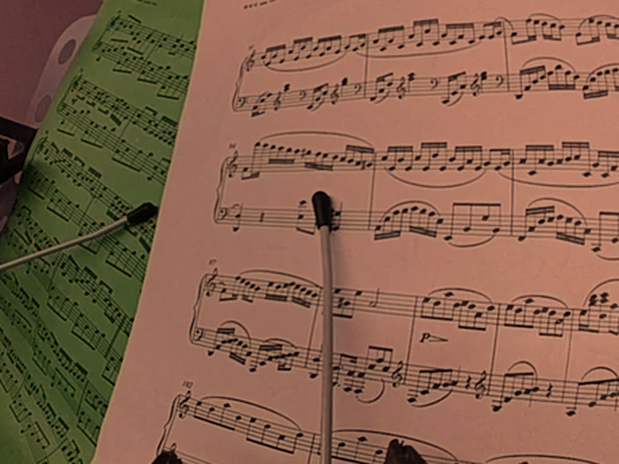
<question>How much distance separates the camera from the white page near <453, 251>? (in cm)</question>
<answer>Roughly 12.5 centimeters.</answer>
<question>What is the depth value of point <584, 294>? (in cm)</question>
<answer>Roughly 10.5 centimeters.</answer>
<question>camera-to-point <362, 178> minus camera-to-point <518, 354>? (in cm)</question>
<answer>Roughly 3.6 centimeters.</answer>
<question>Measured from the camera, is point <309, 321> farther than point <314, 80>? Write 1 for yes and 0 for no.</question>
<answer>0</answer>
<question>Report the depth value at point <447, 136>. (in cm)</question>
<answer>Roughly 13.5 centimeters.</answer>
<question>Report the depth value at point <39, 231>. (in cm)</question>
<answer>Roughly 21.6 centimeters.</answer>
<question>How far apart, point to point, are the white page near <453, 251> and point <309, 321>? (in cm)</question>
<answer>Roughly 4.8 centimeters.</answer>
